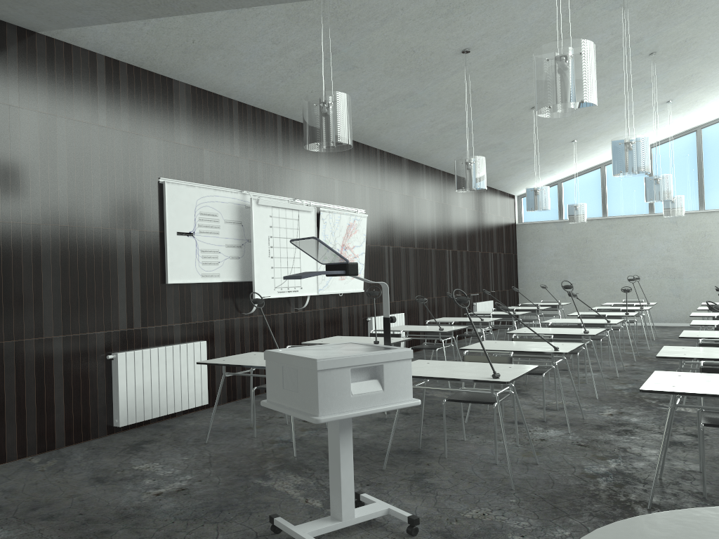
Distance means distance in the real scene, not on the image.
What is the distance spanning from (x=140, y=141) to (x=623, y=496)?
4.77 m

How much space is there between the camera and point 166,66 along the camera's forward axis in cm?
582

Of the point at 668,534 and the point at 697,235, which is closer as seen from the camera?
the point at 668,534

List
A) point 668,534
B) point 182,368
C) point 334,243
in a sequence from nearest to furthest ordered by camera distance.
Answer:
point 668,534
point 182,368
point 334,243

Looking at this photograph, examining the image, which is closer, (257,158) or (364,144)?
(257,158)

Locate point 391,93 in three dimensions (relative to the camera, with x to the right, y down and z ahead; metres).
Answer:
(0.40, -2.20, 7.78)

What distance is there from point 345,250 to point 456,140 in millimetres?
3163

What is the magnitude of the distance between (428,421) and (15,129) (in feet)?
13.3

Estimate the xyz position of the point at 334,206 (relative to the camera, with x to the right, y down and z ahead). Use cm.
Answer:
(-34, -85, 842)

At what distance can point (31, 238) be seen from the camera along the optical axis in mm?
4719

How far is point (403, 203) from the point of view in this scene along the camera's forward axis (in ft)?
33.6

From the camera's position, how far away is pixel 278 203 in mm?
6946

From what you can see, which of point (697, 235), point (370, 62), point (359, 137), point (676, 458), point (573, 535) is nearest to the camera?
point (573, 535)

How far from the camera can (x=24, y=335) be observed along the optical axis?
465 cm

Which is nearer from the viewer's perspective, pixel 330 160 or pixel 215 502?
pixel 215 502

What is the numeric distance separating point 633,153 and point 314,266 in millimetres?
3712

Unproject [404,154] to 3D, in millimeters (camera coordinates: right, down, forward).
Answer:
(730, -1881, 10200)

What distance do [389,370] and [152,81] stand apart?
13.7ft

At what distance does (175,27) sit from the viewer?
17.4 ft

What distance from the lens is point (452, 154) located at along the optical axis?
10.9m

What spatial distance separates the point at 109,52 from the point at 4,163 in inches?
56.2

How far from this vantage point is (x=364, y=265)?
29.7ft

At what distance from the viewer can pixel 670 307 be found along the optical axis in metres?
13.9
